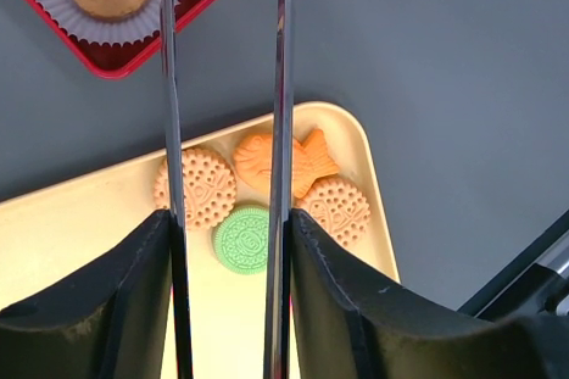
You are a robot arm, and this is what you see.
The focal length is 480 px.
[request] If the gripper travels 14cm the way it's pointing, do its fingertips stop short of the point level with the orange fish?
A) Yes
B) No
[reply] B
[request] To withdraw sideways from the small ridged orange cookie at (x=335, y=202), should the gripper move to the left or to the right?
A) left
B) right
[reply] A
